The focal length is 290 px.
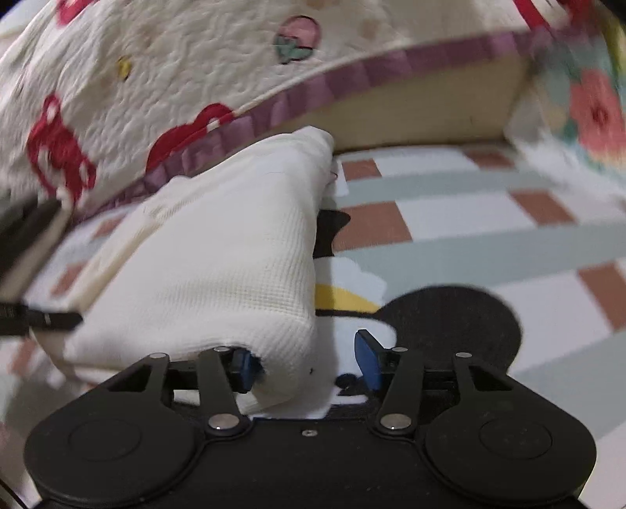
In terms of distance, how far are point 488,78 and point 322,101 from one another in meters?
0.26

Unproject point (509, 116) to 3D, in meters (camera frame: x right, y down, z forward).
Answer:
(0.319, -0.245, 0.330)

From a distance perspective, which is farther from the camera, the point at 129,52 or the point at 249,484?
the point at 129,52

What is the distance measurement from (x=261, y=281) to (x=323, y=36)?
38.9 cm

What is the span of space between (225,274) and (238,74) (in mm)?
380

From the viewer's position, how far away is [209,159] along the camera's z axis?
17.87 inches

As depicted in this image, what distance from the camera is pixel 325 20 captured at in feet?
0.98

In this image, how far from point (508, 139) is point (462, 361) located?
0.47 meters

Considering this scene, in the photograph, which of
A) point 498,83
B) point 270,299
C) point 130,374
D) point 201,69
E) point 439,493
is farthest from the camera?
point 201,69

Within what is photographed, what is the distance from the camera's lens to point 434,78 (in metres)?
0.32

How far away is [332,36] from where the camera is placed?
31.5cm

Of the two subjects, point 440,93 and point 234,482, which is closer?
point 234,482

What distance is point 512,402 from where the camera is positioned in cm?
5.4

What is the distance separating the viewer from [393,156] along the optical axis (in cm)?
39.0

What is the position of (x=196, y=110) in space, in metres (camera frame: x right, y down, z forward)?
(-0.181, -0.264, 0.401)

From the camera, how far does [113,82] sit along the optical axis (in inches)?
14.19

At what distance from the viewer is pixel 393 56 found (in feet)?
1.04

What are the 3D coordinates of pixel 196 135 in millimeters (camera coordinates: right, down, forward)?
(-186, -228, 428)

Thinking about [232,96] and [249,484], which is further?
[232,96]

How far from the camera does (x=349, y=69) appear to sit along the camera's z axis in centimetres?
34.2

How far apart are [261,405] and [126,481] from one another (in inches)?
4.11

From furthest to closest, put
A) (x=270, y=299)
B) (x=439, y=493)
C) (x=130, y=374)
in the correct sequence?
(x=270, y=299)
(x=130, y=374)
(x=439, y=493)

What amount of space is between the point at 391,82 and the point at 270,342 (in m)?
0.40
